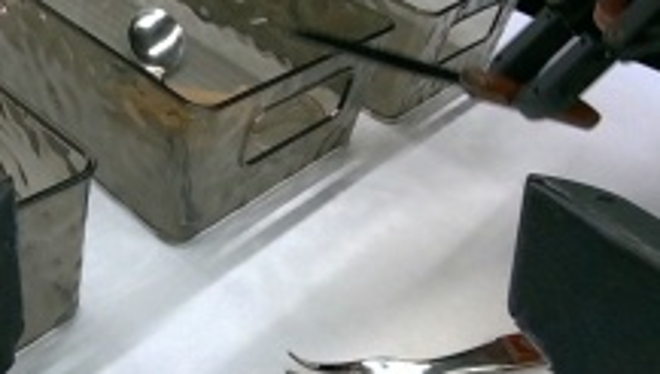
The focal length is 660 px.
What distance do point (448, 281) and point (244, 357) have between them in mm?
114

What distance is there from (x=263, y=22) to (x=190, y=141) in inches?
6.79

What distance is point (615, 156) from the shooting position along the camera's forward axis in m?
0.47

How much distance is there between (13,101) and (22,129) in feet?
0.03

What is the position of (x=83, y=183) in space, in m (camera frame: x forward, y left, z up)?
(0.202, 0.079, 0.001)

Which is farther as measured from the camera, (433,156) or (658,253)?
(433,156)

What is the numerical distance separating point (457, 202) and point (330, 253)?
94 millimetres

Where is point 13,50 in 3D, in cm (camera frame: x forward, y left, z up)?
(30.5, 15.7, 6.8)

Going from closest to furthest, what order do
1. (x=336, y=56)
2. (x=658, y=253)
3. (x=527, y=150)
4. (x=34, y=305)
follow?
(x=658, y=253), (x=34, y=305), (x=336, y=56), (x=527, y=150)

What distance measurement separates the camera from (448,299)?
1.044ft

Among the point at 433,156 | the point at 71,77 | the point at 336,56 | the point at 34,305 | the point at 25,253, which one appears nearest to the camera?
the point at 25,253

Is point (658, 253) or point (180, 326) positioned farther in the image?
point (180, 326)

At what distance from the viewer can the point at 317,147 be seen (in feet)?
1.19

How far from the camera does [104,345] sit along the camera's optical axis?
0.799ft

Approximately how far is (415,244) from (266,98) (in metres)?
0.12

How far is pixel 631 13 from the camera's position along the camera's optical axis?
0.29 metres

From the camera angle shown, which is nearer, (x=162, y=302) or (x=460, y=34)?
(x=162, y=302)

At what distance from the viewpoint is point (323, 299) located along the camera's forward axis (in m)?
0.30

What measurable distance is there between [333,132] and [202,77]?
0.10 meters

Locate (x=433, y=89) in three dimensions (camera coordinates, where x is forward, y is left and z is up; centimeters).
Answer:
(45.6, -6.6, 6.5)

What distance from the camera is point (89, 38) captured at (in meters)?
0.27

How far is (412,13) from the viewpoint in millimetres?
383

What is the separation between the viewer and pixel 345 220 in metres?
0.34
